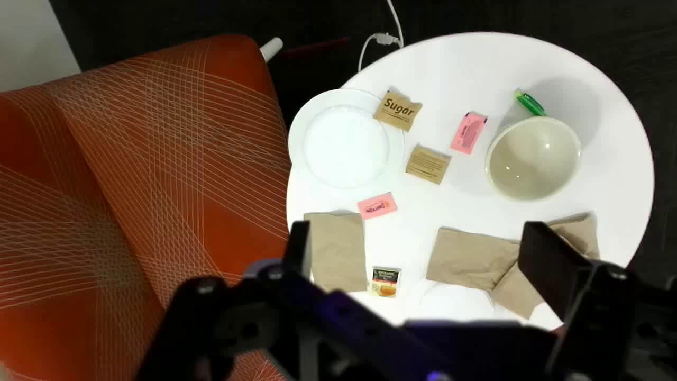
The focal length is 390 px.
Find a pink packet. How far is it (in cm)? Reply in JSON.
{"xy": [468, 132], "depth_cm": 60.4}
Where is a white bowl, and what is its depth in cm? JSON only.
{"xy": [533, 159], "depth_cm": 61.2}
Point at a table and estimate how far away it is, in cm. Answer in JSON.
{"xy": [615, 212], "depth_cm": 64.8}
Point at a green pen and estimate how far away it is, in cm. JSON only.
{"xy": [531, 102], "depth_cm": 57.3}
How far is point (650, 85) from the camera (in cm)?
119.0
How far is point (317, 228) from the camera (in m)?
0.69
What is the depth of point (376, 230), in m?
0.69
